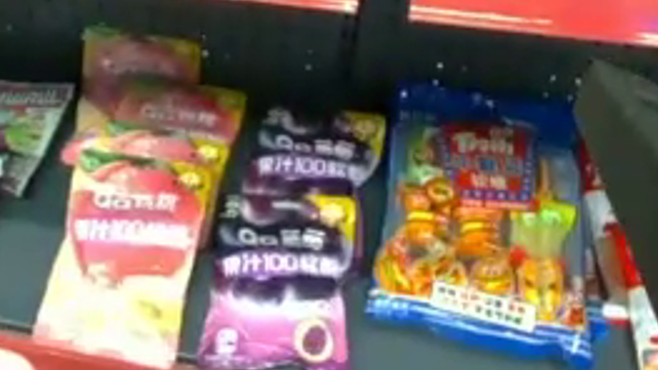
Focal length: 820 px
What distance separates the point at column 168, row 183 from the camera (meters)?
I'd estimate 0.647 meters.
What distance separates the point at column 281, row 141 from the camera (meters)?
I'd estimate 0.710 meters.
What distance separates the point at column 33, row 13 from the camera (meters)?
I'd estimate 0.729 meters.
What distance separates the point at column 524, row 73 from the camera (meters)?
I'd estimate 0.732 meters.
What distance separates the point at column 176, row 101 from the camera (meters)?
I'd estimate 0.716 meters.
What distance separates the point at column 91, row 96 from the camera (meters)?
I'd estimate 0.718 meters.
